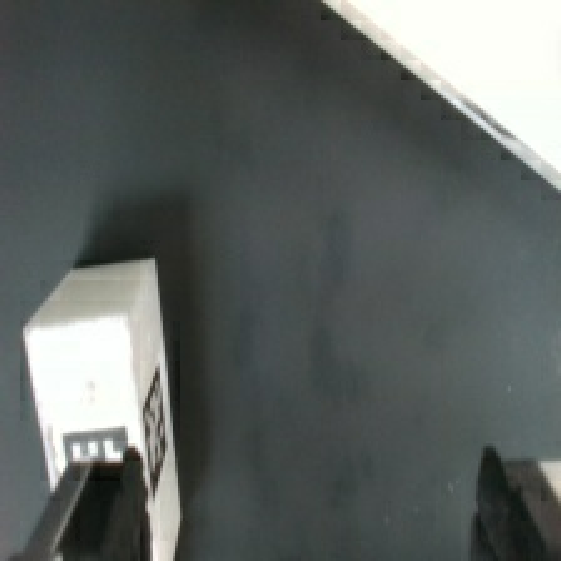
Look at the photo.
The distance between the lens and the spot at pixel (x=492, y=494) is 7.9cm.
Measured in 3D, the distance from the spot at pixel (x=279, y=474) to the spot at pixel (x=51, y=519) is 10.5cm.
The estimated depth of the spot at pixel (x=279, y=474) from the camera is 16.2cm.
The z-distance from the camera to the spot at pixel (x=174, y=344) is 15.0cm.
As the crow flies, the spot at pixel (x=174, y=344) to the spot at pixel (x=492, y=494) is 11.0cm.
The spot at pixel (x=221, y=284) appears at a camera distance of 14.6cm.
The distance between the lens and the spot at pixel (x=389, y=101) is 13.7cm.
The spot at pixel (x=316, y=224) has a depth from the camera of 14.4cm.
